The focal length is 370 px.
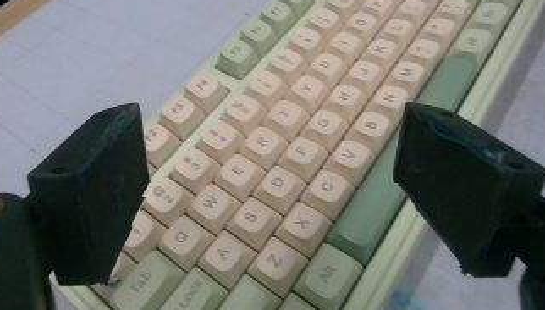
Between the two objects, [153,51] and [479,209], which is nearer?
[479,209]

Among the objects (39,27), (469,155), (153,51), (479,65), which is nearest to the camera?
(469,155)

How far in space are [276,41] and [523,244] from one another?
16.5 centimetres

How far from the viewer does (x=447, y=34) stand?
0.196 metres

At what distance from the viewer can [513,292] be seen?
15.2 cm

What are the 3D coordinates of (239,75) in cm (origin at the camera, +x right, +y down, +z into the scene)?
(-1.8, -4.4, 20.0)

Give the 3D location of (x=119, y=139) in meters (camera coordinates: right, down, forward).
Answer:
(-0.038, -0.004, 0.088)

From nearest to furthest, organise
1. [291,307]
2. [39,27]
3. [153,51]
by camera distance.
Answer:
1. [291,307]
2. [153,51]
3. [39,27]

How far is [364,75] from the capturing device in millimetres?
187

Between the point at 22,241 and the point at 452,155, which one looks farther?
the point at 452,155

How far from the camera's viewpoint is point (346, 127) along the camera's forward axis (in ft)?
0.577

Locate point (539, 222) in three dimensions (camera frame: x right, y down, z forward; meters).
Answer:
(0.052, 0.013, 0.074)

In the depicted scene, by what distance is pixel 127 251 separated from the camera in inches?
5.90

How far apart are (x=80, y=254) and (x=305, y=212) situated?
0.094 metres

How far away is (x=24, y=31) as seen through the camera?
317 millimetres

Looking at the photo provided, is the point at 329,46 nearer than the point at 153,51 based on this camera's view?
Yes

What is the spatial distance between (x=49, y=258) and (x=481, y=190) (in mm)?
90

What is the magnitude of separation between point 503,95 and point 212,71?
0.525ft

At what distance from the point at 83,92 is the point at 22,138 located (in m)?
0.051

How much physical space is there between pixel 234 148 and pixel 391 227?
0.252ft

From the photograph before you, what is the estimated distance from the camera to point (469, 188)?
8.2cm

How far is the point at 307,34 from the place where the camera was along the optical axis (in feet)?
0.670

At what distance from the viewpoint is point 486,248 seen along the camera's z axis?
0.259 ft
